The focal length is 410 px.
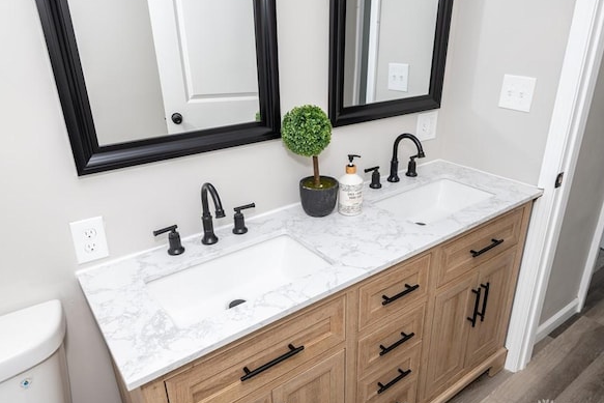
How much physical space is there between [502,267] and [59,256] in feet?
5.01

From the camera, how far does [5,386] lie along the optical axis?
913 mm

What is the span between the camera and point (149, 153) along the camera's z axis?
1135 millimetres

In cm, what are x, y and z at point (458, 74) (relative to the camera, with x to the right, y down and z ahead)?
(66, -54, 172)

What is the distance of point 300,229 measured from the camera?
1334 millimetres

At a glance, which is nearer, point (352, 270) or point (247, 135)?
point (352, 270)

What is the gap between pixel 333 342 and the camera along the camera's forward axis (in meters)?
1.13

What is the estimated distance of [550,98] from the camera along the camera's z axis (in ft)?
4.76

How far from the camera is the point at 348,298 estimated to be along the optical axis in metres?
1.11

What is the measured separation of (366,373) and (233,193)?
71cm

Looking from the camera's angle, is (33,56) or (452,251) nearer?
(33,56)

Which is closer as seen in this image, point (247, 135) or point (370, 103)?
point (247, 135)

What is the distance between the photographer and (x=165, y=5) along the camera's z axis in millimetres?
1099

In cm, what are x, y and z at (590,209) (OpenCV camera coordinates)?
(136, 4, 191)

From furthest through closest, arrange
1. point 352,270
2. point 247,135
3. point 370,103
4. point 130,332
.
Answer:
1. point 370,103
2. point 247,135
3. point 352,270
4. point 130,332

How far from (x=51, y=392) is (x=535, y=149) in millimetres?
1711

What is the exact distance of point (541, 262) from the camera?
1.65 m

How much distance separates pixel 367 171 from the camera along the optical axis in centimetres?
161

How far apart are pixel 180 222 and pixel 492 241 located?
43.2 inches

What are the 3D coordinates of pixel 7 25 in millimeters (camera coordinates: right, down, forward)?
(-633, -379, 911)

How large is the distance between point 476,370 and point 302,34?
1.52 metres

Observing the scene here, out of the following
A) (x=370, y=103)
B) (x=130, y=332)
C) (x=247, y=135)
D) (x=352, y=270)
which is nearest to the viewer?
(x=130, y=332)

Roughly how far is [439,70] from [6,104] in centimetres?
149
